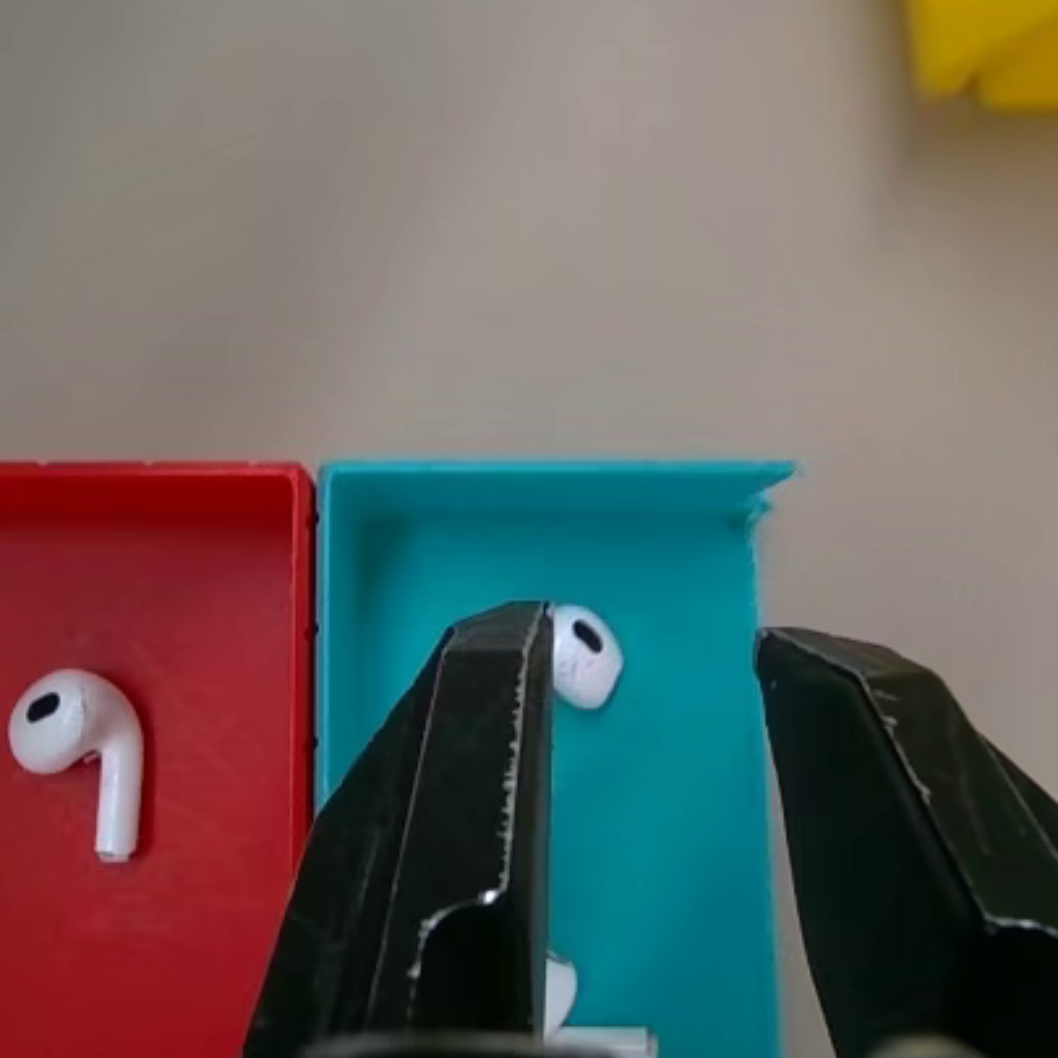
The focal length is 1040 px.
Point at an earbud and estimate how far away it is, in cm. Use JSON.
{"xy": [71, 717], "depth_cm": 15.2}
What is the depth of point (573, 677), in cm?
16.3
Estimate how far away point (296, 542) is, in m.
0.15
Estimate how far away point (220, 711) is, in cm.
16.3
